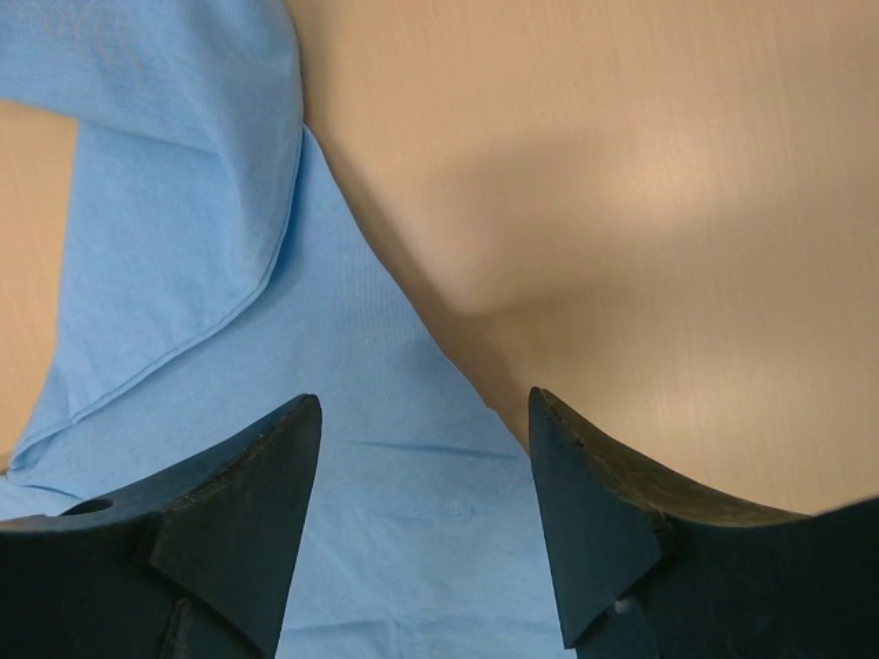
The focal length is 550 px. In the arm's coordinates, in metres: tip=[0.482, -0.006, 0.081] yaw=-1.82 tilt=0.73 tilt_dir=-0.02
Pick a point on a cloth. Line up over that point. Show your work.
Cloth: at (206, 312)
Spot straight below the gripper: (452, 369)
Error right in the picture ≈ -0.092 m
Error up in the picture ≈ 0.019 m
Picture right, in the arm's axes = (cos(yaw), sin(yaw)) = (cos(-1.82), sin(-1.82)) = (-0.247, -0.969)
Picture up, in the arm's axes = (-sin(yaw), cos(yaw)) = (0.969, -0.247)
Move = error right × picture right + error up × picture up = -0.092 × (-0.247, -0.969) + 0.019 × (0.969, -0.247) = (0.041, 0.084) m
Target = tip + move = (0.482, -0.006) + (0.041, 0.084) = (0.523, 0.078) m
Length of the move = √(0.041² + 0.084²) = 0.093 m
Lined up already (within 0.02 m)? 0.093 ≥ 0.02, so no
